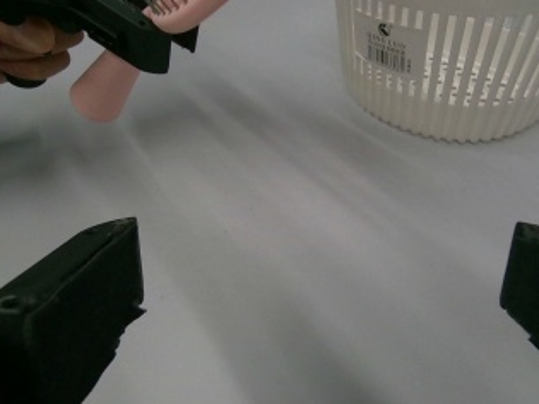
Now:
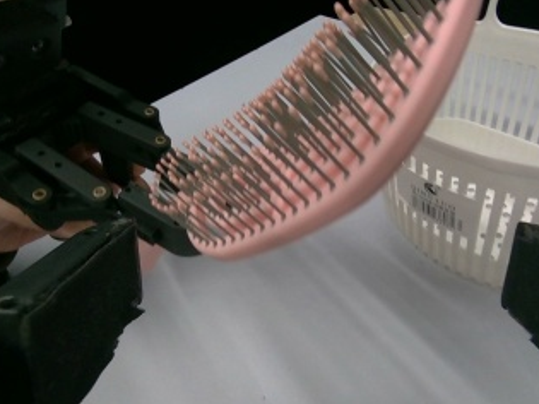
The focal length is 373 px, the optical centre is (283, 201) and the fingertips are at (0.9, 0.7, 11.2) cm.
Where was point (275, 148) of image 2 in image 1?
out of view
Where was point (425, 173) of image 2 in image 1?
[379, 12]
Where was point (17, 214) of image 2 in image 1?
out of view
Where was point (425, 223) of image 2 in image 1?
[378, 77]
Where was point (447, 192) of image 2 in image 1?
[398, 28]
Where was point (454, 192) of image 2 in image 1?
[404, 26]
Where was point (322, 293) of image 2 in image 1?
[280, 153]
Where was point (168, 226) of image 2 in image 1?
[134, 27]
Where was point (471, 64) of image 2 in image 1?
out of view
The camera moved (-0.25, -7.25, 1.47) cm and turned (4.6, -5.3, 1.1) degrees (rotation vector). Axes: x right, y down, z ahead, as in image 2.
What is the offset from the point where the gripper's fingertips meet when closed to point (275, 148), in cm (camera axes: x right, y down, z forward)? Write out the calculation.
In image 1: out of view, so can't triangulate
Estimated depth ~ 11.1 cm
Right of the camera = (x - centre x) * depth / focal length = (275 - 283) * 11.1 / 373 = -0.2 cm
Down from the camera = (y - centre y) * depth / focal length = (148 - 201) * 11.1 / 373 = -1.6 cm
Offset = (right, down, depth) - fingertips = (-0.2, -1.6, 11.1) - (0.9, 0.7, 11.2) = (-1.1, -2.3, -0.1) cm
Between the fingers? no
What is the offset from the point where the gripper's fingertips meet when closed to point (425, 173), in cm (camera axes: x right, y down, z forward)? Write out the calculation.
In image 1: (379, 12)
Lens distortion: small
With the camera's turn undone = (379, 12) rotated by (-4.6, 5.3, -1.1) degrees = (409, 42)
Parallax in y = 42 - 173 = -131 px
Pixels from centre = 42 - 201 = -159 px
Depth = (focal length * move down - pixels from centre * move ahead) / parallax = (373 * (-7.25) - (-159) * 1.47) / (-131) = (-2704.25 - (-233.73)) / (-131) = -2470.52 / (-131) = 18.9 cm
Right of the camera = (x - centre x) * depth / focal length = (425 - 283) * 18.9 / 373 = 7.2 cm
Down from the camera = (y - centre y) * depth / focal length = (173 - 201) * 18.9 / 373 = -1.4 cm
Offset = (right, down, depth) - fingertips = (7.2, -1.4, 18.9) - (0.9, 0.7, 11.2) = (6.3, -2.1, 7.7) cm
Between the fingers? no
